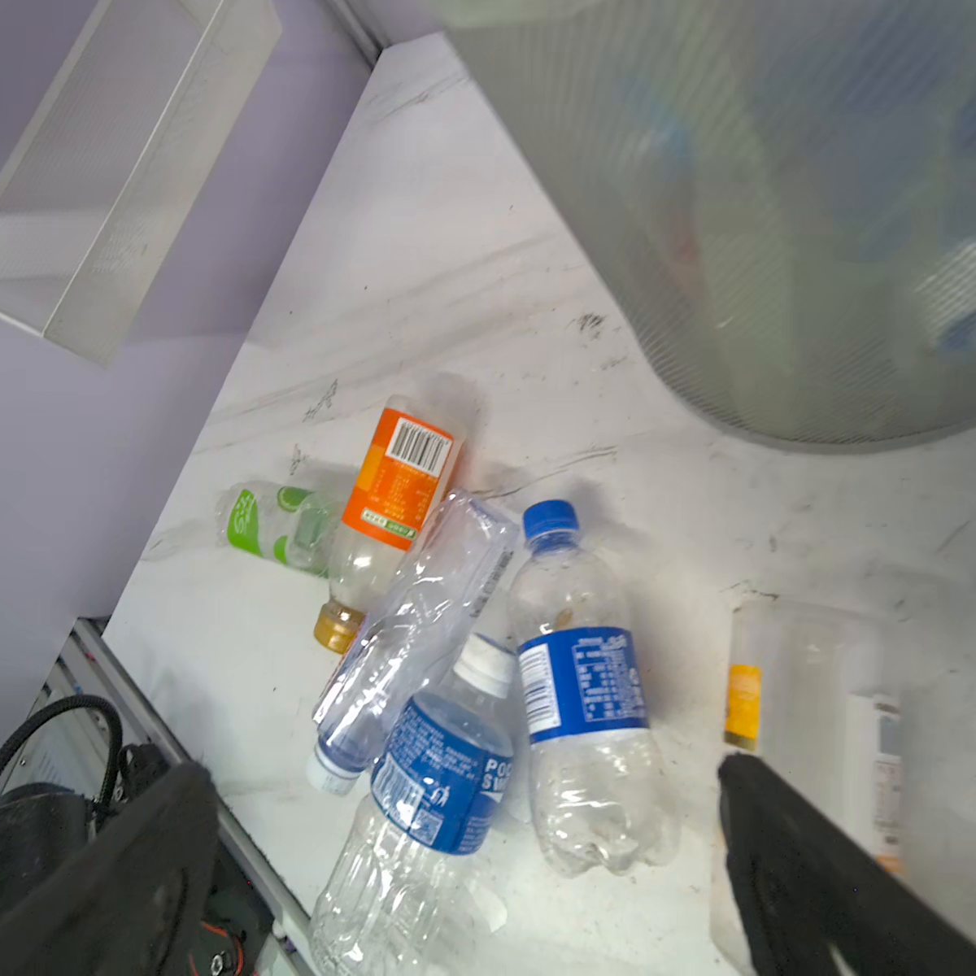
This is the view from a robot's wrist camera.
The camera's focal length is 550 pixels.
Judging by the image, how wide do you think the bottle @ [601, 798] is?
53 mm.
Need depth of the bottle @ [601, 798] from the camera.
223 mm.
